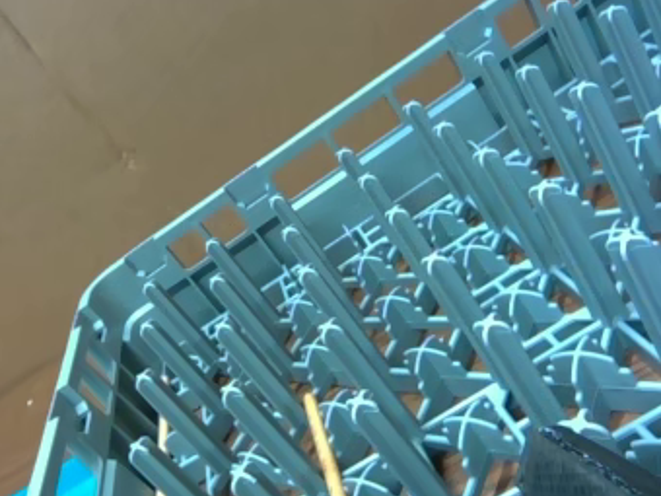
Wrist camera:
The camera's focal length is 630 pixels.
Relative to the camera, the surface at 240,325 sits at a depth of 45 centimeters.
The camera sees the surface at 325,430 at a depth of 33 centimeters.
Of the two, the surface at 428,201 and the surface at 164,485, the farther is the surface at 428,201.
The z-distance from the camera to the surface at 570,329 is 32 centimeters.
